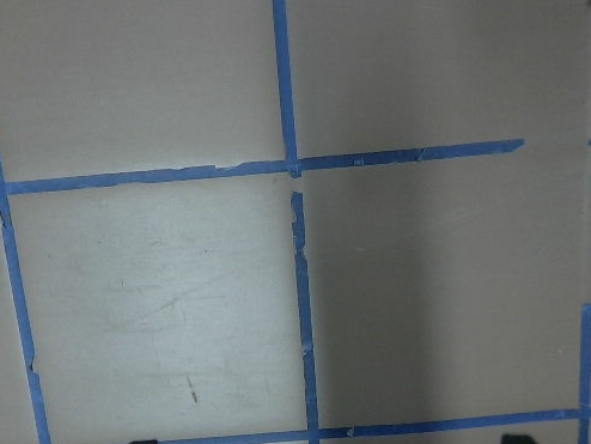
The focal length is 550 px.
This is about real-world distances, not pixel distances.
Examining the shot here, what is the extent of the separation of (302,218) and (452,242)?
0.127 metres

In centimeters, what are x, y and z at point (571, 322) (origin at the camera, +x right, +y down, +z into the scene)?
(23.7, 8.7, 47.7)

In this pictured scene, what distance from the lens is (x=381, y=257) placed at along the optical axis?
465 millimetres

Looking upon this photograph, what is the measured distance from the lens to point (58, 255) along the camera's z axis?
0.460 metres

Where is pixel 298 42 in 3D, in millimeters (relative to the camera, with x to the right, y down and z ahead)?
(2, -139, 437)

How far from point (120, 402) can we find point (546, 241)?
0.393 m

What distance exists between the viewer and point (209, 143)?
0.448 meters

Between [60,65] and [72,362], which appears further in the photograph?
[72,362]

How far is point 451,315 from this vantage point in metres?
0.474

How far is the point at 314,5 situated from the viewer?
43.3 cm

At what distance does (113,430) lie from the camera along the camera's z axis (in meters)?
0.486

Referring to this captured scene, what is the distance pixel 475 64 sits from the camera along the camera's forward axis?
0.442 meters

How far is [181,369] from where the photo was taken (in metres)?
0.478

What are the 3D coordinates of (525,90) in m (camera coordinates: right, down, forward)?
(0.182, -0.104, 0.446)

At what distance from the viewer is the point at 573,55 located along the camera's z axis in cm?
44.2

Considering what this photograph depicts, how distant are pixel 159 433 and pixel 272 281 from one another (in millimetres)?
174

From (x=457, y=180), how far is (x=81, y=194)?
0.307 meters

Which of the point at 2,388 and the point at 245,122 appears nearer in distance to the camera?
the point at 245,122

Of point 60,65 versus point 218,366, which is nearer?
point 60,65

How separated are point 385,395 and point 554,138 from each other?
10.13 inches

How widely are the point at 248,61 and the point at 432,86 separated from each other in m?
0.146
